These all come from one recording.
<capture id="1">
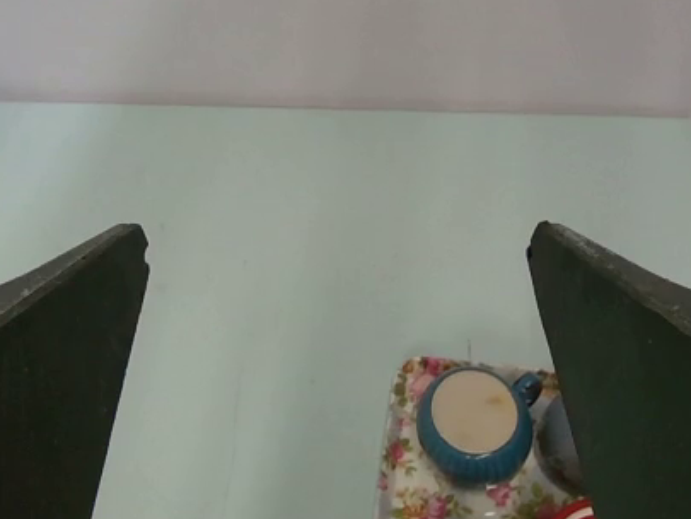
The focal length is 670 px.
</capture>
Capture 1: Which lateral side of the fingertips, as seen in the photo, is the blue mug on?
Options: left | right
right
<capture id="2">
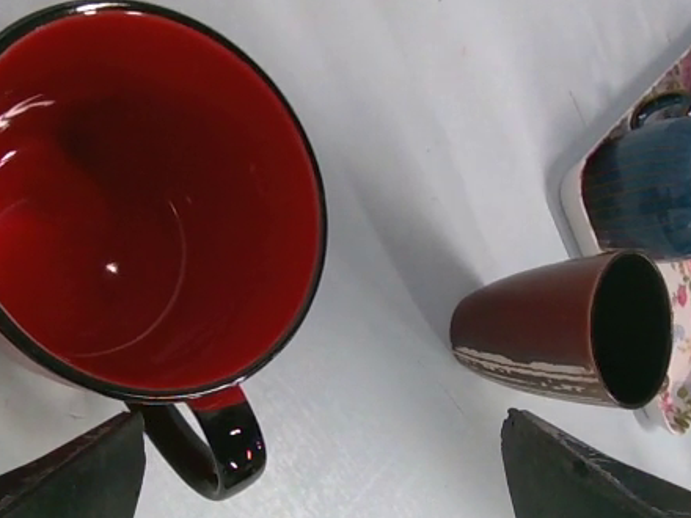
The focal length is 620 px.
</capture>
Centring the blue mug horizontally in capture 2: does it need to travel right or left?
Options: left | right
left
